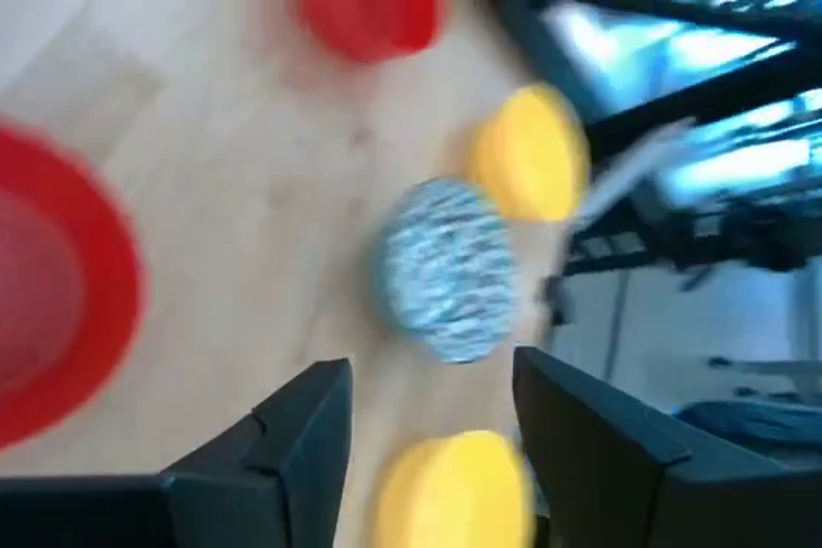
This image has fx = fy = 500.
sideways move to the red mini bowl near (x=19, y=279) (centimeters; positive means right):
-16
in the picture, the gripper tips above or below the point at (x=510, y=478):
above
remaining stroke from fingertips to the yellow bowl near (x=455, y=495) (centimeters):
18
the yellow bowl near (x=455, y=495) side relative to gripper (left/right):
right
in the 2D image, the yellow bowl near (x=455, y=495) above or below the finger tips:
below
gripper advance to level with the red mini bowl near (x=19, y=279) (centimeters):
10
